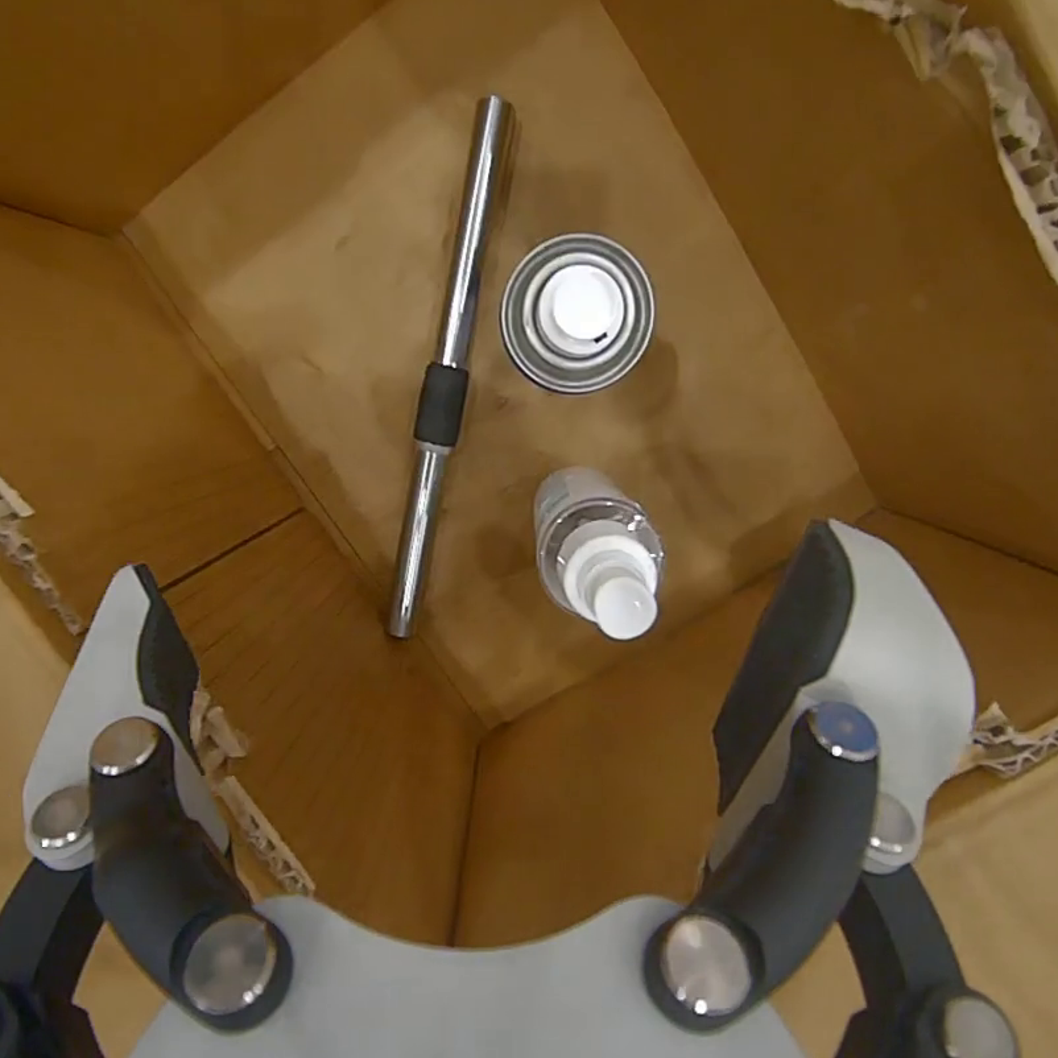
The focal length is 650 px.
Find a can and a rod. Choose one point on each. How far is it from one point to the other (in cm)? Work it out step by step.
Can: pixel (578, 310), depth ≈ 17.0 cm
Rod: pixel (443, 392), depth ≈ 26.9 cm
Gap across the image ≈ 4.6 cm
Depth gap = 26.9 − 17.0 = 9.9 cm
Total distance = √(gap across the image² + depth gap²) = √(4.6² + 9.9²) = 10.9 cm
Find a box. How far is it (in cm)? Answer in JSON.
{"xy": [98, 145], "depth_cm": 22.1}
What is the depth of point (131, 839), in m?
0.07
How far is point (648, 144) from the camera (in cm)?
25.5
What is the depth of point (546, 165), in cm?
25.9
